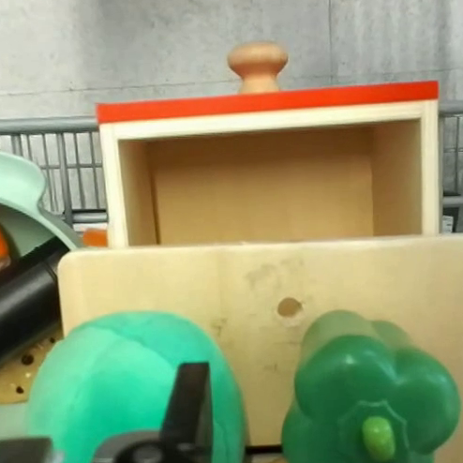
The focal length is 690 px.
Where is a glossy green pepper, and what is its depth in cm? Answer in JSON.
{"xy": [376, 404], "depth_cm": 17.5}
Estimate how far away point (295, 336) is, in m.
0.232
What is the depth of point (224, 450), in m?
0.189
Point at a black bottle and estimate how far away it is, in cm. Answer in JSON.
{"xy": [5, 312], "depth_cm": 28.7}
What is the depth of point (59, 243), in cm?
29.3
